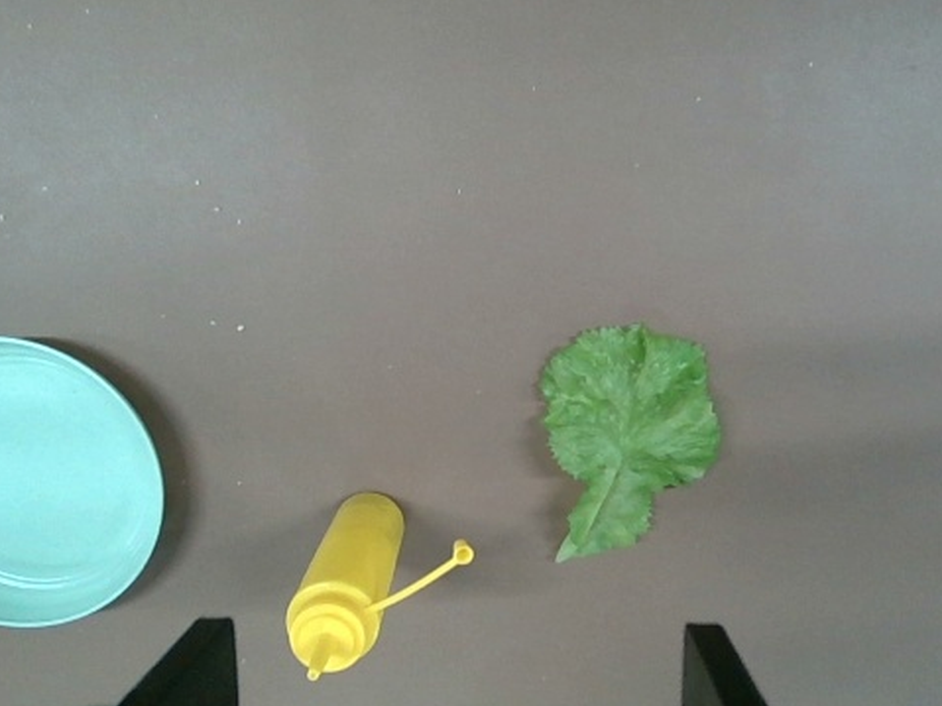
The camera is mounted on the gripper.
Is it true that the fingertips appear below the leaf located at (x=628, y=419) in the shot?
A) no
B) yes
B)
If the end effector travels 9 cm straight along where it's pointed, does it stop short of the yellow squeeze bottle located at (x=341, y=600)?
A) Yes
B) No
A)
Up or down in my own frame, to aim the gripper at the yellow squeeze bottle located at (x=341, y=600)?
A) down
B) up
A)
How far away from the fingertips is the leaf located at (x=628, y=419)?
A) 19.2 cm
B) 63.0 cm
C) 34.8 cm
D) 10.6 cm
C)
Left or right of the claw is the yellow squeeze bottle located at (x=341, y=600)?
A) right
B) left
B)
